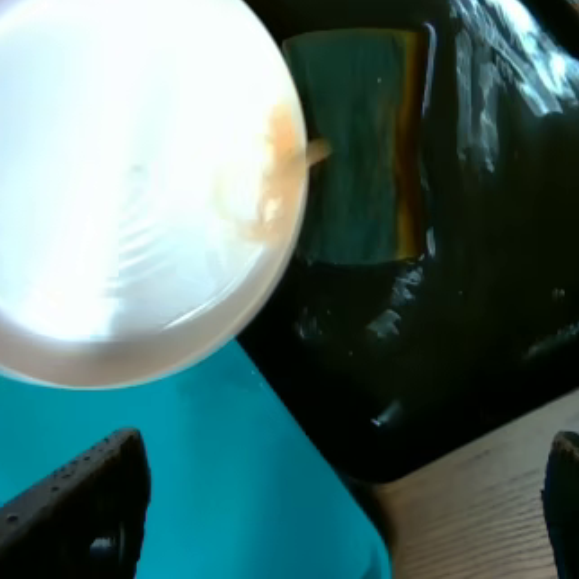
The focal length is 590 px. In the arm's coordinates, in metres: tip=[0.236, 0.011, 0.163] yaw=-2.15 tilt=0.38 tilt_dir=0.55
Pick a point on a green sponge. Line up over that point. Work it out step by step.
Green sponge: pixel (358, 148)
Where the gripper would land: (481, 236)
Gap right in the image ≈ -0.048 m
Gap up in the image ≈ 0.037 m
Image right, in the arm's axes = (cos(yaw), sin(yaw)) = (cos(-2.15), sin(-2.15)) = (-0.547, -0.837)
Image up, in the arm's axes = (-sin(yaw), cos(yaw)) = (0.837, -0.547)
Move = gap right × image right + gap up × image up = -0.048 × (-0.547, -0.837) + 0.037 × (0.837, -0.547) = (0.057, 0.020) m
Goal = tip + move = (0.236, 0.011) + (0.057, 0.020) = (0.293, 0.031) m
Distance to move = √(0.057² + 0.020²) = 0.060 m
Lined up to begin with (within 0.02 m)? 0.060 ≥ 0.02, so no
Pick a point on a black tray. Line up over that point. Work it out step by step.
Black tray: pixel (547, 238)
Where the gripper would land: (481, 236)
Gap right in the image ≈ 0.026 m
Gap up in the image ≈ 0.002 m
Image right, in the arm's axes = (cos(yaw), sin(yaw)) = (cos(-2.15), sin(-2.15)) = (-0.547, -0.837)
Image up, in the arm's axes = (-sin(yaw), cos(yaw)) = (0.837, -0.547)
Move = gap right × image right + gap up × image up = 0.026 × (-0.547, -0.837) + 0.002 × (0.837, -0.547) = (-0.013, -0.023) m
Goal = tip + move = (0.236, 0.011) + (-0.013, -0.023) = (0.223, -0.012) m
Distance to move = √((-0.013)² + (-0.023)²) = 0.026 m
Lined up to begin with (within 0.02 m)? 0.026 ≥ 0.02, so no
